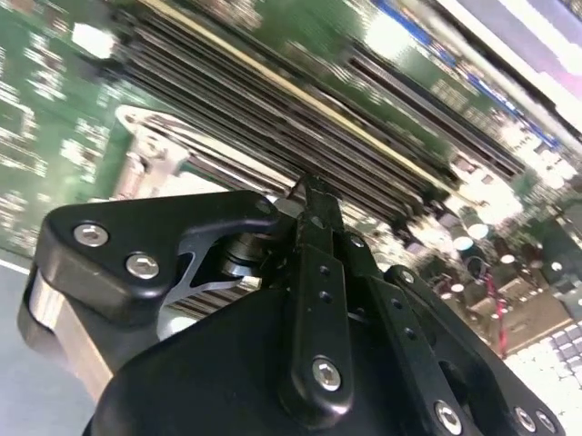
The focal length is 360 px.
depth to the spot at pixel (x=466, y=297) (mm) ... 198
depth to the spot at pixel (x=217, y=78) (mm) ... 135
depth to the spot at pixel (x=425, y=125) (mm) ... 141
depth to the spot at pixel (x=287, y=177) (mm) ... 162
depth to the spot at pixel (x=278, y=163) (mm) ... 157
